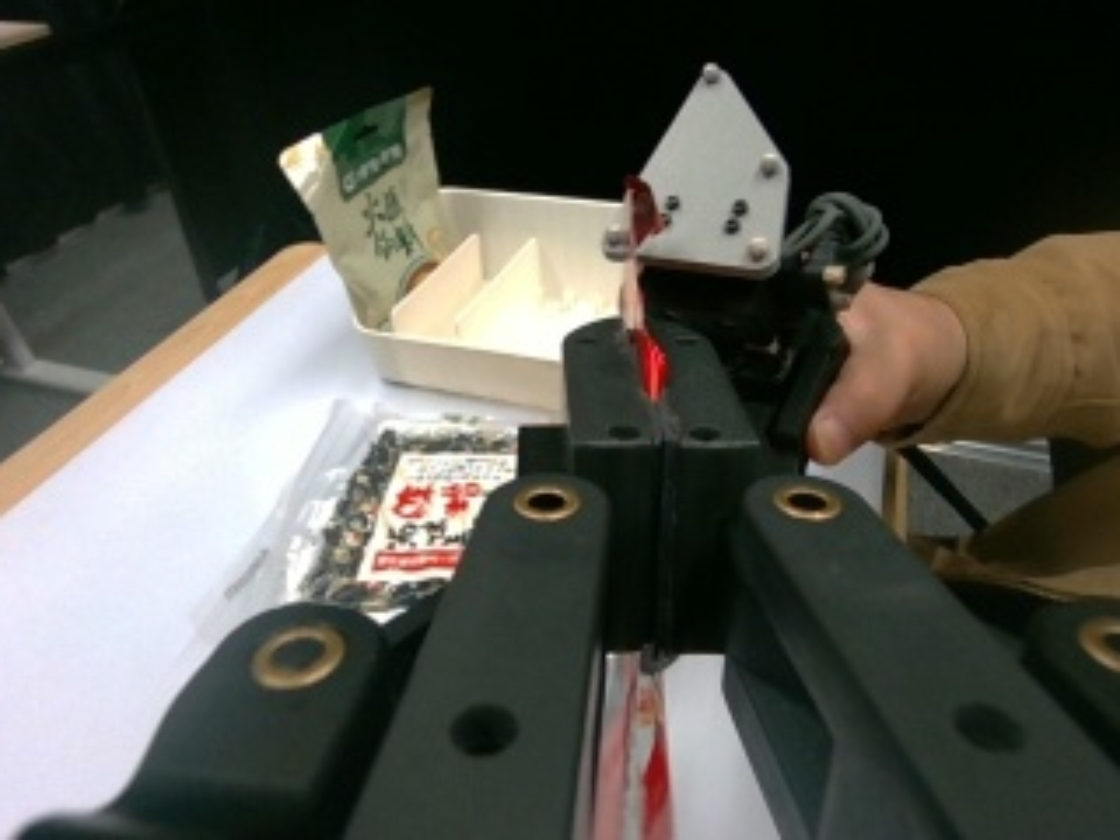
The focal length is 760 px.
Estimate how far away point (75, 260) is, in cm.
226.5
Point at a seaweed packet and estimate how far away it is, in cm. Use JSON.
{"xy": [355, 166], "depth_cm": 49.2}
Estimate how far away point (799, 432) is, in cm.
23.7
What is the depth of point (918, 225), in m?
0.95
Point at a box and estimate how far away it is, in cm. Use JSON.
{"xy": [526, 281], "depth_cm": 57.7}
